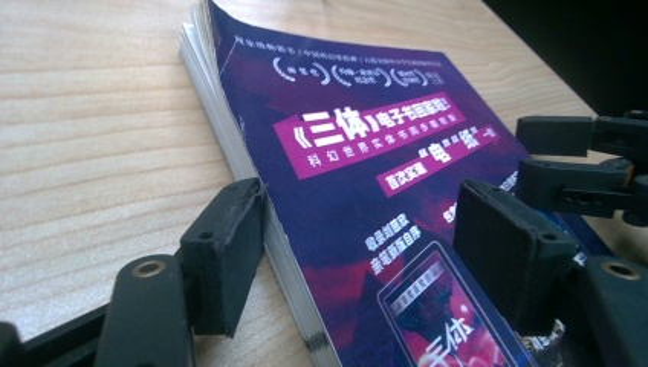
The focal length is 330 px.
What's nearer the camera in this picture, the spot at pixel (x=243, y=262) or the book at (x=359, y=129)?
the spot at pixel (x=243, y=262)
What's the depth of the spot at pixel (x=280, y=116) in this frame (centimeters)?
13.2 centimeters
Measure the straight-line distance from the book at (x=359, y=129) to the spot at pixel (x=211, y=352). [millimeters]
104 millimeters
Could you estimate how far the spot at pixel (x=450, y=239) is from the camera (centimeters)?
13.4 centimeters
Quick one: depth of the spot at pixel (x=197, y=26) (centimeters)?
13.7 centimeters
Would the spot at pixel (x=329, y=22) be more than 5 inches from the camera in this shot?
yes
